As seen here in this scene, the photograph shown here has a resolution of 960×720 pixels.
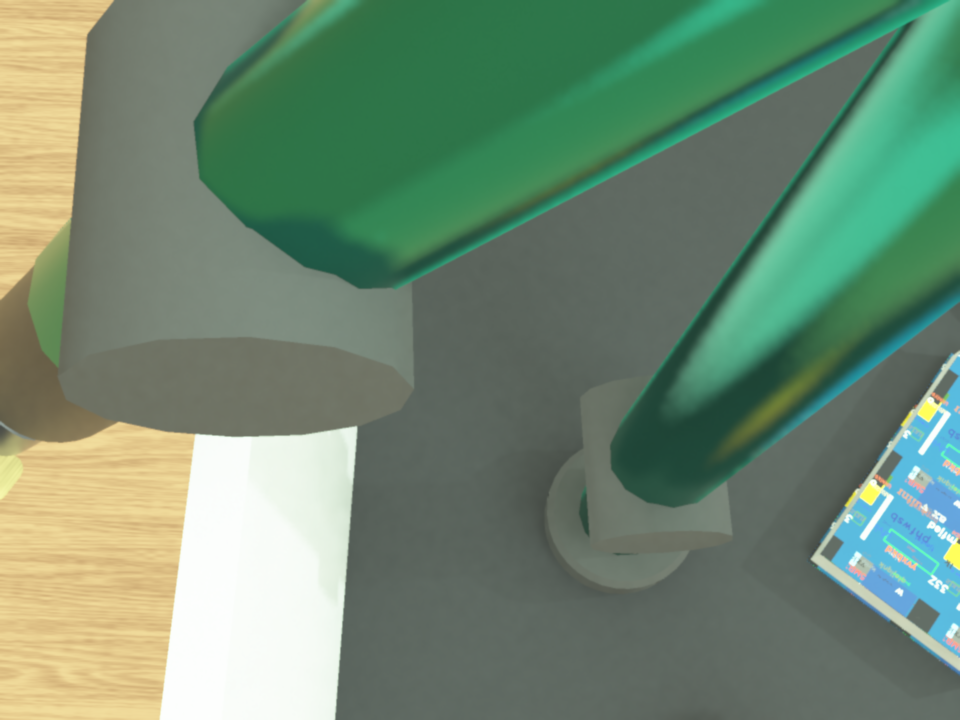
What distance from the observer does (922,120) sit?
0.717 ft

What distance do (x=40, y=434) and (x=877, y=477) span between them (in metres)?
0.523

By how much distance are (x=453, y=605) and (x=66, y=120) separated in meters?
1.295

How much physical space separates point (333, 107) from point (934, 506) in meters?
0.602

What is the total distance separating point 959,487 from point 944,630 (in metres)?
0.089

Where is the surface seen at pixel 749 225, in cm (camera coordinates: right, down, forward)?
(18.9, -9.4, 77.4)

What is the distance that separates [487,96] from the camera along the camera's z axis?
165 millimetres

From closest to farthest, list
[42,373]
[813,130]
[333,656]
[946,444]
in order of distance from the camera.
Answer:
[42,373]
[333,656]
[946,444]
[813,130]

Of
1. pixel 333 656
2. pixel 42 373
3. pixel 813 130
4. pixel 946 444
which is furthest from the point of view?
pixel 813 130

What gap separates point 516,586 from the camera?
0.694m

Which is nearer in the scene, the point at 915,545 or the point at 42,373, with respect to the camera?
the point at 42,373

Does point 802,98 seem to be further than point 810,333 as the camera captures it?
Yes

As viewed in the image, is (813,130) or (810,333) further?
(813,130)

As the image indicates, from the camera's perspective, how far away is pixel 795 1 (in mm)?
143

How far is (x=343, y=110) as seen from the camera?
17.9 centimetres

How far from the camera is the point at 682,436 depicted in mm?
426

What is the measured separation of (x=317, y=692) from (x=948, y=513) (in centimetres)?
39.6

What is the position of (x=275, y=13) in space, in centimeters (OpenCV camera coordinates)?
(-4.0, -6.8, 21.6)

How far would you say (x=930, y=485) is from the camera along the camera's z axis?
27.04 inches

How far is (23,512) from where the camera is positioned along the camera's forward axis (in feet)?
4.946

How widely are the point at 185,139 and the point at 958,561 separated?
1.981 feet

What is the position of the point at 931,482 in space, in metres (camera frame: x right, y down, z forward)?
(0.281, 0.076, 0.687)

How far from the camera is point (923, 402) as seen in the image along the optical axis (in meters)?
0.721
